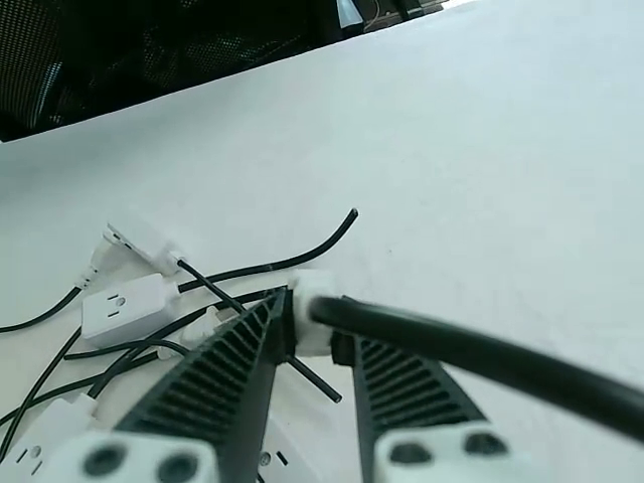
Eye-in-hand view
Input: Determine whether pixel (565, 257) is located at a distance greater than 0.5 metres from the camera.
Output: No.
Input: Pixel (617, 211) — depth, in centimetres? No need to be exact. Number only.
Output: 25
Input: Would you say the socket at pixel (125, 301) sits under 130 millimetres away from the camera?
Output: No.
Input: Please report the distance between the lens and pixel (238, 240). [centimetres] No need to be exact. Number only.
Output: 30
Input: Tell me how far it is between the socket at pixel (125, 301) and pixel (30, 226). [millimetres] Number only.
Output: 148
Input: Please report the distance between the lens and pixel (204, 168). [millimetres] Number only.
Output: 347
